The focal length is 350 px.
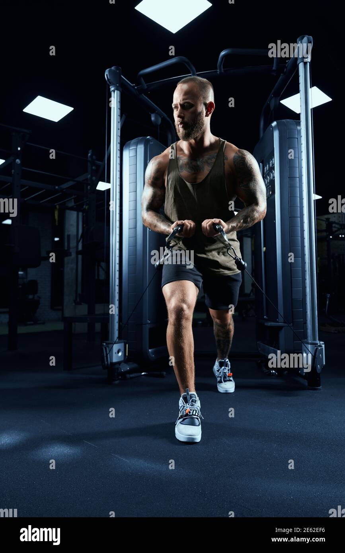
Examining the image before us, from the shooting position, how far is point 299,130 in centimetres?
220

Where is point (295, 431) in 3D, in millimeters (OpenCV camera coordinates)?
(486, 615, 1370)

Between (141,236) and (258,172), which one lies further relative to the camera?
(141,236)

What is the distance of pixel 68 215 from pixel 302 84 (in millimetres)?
6325

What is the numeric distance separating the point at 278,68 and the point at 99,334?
383 cm

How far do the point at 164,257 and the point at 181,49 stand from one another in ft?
8.72

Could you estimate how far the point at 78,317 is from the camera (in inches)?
94.5

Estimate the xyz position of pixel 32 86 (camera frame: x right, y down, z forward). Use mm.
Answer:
(-1505, -2051, 3723)

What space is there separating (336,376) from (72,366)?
1.93 m

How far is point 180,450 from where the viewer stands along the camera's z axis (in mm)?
1192

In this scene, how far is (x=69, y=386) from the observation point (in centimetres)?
211

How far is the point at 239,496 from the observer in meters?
0.90

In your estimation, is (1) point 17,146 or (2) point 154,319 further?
(1) point 17,146

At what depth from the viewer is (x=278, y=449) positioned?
1.20 metres

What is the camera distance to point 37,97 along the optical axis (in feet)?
13.0

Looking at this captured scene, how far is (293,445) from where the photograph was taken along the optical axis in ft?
4.04

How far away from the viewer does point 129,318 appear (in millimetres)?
2301

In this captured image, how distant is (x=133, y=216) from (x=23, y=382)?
1307 mm

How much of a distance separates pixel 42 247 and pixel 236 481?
8.68m

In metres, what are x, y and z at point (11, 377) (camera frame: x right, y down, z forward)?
(-1.11, 0.70, 2.39)
